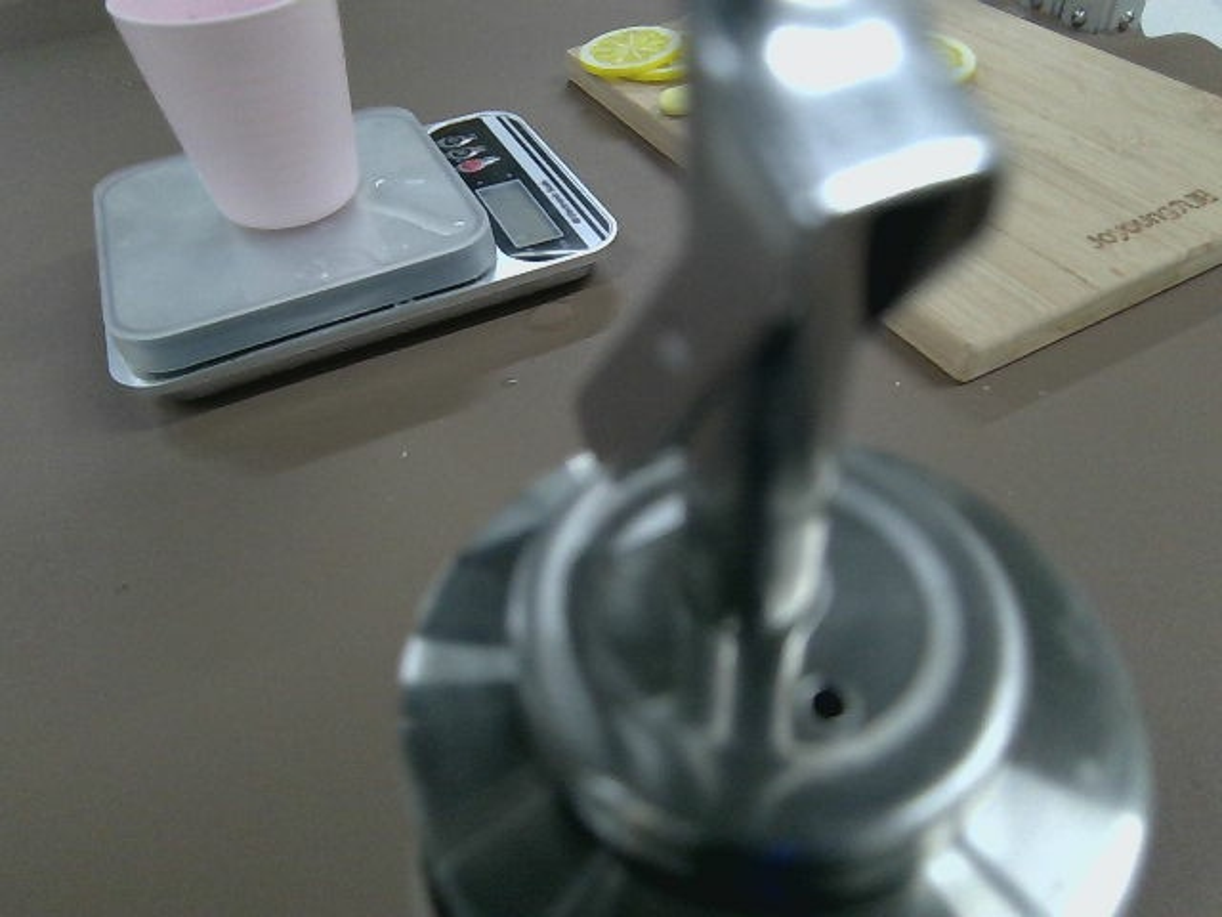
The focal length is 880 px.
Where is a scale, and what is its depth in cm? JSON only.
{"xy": [468, 218], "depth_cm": 35.0}
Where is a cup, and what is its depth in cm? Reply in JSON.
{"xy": [243, 75], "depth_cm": 29.6}
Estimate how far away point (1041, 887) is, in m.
0.11
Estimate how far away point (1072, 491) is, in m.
0.28
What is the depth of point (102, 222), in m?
0.37
